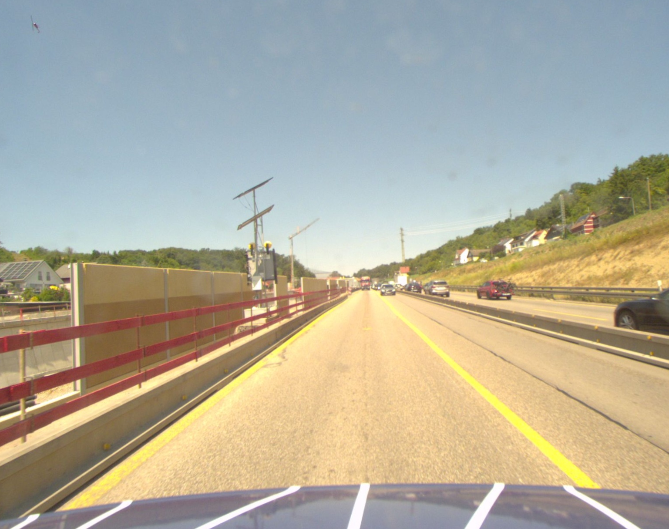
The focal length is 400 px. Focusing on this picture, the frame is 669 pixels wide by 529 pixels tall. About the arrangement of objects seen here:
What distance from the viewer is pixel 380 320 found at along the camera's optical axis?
16.9 m

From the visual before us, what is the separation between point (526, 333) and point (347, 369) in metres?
6.45

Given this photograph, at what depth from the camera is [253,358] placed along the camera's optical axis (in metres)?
8.21

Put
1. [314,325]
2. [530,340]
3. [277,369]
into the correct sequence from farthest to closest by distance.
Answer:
1. [314,325]
2. [530,340]
3. [277,369]

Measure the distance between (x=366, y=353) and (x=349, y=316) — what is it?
10144 mm

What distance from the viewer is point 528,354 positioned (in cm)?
809

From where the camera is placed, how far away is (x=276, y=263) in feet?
60.6

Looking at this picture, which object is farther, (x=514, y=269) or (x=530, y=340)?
(x=514, y=269)

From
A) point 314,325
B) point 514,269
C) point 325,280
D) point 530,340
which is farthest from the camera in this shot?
point 325,280

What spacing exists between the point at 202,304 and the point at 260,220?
564 cm

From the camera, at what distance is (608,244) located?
34.0 metres

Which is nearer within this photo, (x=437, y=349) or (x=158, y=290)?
(x=437, y=349)

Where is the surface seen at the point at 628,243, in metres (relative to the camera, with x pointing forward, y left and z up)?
(31.11, -24.51, 1.79)

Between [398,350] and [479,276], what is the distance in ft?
196

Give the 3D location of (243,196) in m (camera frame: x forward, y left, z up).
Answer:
(18.13, 3.92, 2.98)

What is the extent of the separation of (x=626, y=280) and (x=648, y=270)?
4.46 feet

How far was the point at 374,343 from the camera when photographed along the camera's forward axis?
422 inches

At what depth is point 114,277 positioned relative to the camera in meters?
14.0

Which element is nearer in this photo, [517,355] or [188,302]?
[517,355]

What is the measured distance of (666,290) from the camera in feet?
10.5

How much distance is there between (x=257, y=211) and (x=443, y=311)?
34.9 ft

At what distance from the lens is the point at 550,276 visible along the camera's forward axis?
3786cm

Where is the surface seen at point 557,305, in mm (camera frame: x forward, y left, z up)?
(21437, -12740, -2325)
